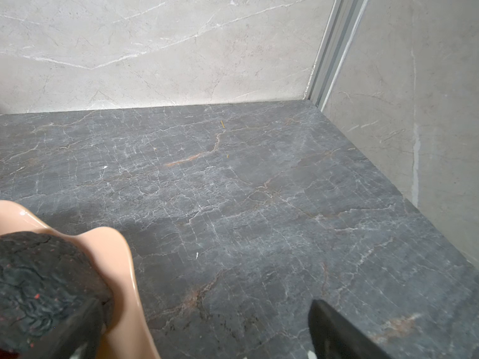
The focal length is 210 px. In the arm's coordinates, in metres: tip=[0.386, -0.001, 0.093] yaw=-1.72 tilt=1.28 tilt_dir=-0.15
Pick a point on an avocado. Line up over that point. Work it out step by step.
Avocado: at (25, 289)
Spot straight below the gripper: (208, 353)
Gap right in the picture ≈ -0.087 m
Gap up in the picture ≈ 0.007 m
Picture right, in the arm's axes = (cos(yaw), sin(yaw)) = (cos(-1.72), sin(-1.72)) = (-0.149, -0.989)
Picture up, in the arm's axes = (-sin(yaw), cos(yaw)) = (0.989, -0.149)
Move = gap right × picture right + gap up × picture up = -0.087 × (-0.149, -0.989) + 0.007 × (0.989, -0.149) = (0.020, 0.085) m
Goal = tip + move = (0.386, -0.001) + (0.020, 0.085) = (0.406, 0.084) m
Distance to move = √(0.020² + 0.085²) = 0.087 m
Lined up to begin with (within 0.02 m)? 0.087 ≥ 0.02, so no
